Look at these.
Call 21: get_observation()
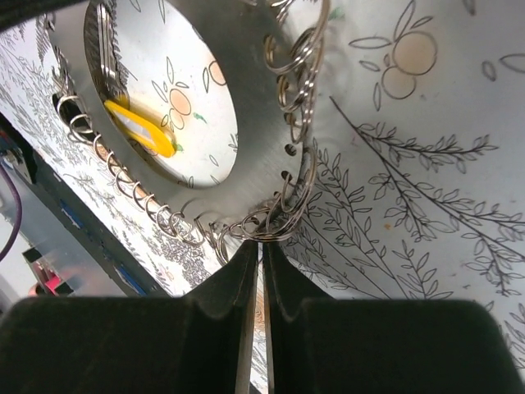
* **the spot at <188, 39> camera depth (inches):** 5
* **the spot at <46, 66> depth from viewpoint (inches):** 8
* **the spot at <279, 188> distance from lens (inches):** 5
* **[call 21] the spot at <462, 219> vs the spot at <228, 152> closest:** spot at <462, 219>
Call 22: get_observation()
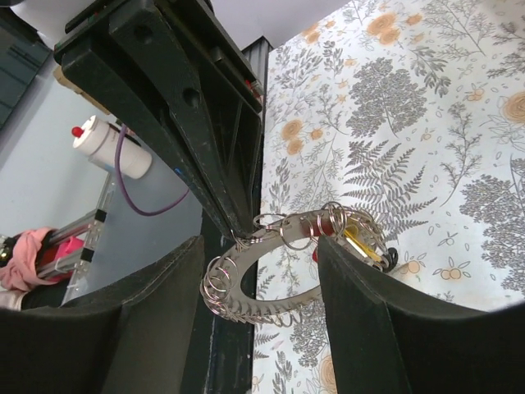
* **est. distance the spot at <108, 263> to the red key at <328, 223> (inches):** 26
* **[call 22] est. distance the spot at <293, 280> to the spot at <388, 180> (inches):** 6
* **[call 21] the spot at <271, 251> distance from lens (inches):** 5
